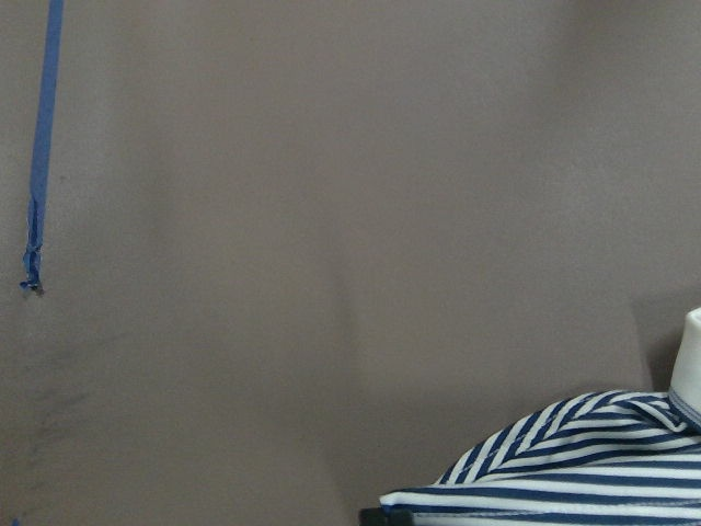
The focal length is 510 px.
[request] Which one is deeper in the image, the spot at column 600, row 262 or the spot at column 207, row 104?
[reply] the spot at column 207, row 104
[request] The spot at column 610, row 162 — depth? A rough figure will do.
[reply] ~10 inches
[request] Report the point-to-point distance between the spot at column 342, row 104 and the spot at column 600, row 262. A rough figure will do.
[reply] ~6 inches
[request] Depth to the spot at column 550, row 262, please. A rough figure will do.
[reply] ~10 inches
